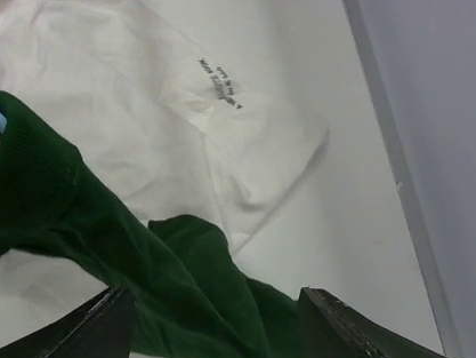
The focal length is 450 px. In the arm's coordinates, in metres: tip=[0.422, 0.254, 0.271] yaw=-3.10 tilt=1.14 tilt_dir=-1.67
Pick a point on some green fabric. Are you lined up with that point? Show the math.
Green fabric: pixel (39, 203)
Spot straight below the gripper: (130, 334)
Gap right in the image: about -0.057 m
Gap up in the image: about 0.026 m
Image right, in the arm's axes = (cos(yaw), sin(yaw)) = (cos(-3.10), sin(-3.10)) = (-0.999, -0.042)
Image up, in the arm's axes = (-sin(yaw), cos(yaw)) = (0.042, -0.999)
Move = gap right * image right + gap up * image up = -0.057 * (-0.999, -0.042) + 0.026 * (0.042, -0.999) = (0.058, -0.024) m
Target = tip + move = (0.422, 0.254) + (0.058, -0.024) = (0.480, 0.230) m
Distance to move = sqrt(0.058^2 + (-0.024)^2) = 0.063 m
Lined up (within 0.02 m)? 0.063 >= 0.02, so no
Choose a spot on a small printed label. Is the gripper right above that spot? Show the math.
Small printed label: pixel (222, 81)
Spot straight below the gripper: (130, 334)
Gap right in the image: about 0.078 m
Gap up in the image: about 0.254 m
Image right, in the arm's axes = (cos(yaw), sin(yaw)) = (cos(-3.10), sin(-3.10)) = (-0.999, -0.042)
Image up, in the arm's axes = (-sin(yaw), cos(yaw)) = (0.042, -0.999)
Move = gap right * image right + gap up * image up = 0.078 * (-0.999, -0.042) + 0.254 * (0.042, -0.999) = (-0.067, -0.257) m
Target = tip + move = (0.422, 0.254) + (-0.067, -0.257) = (0.355, -0.003) m
Distance to move = sqrt((-0.067)^2 + (-0.257)^2) = 0.266 m
Lined up (within 0.02 m)? 0.266 >= 0.02, so no
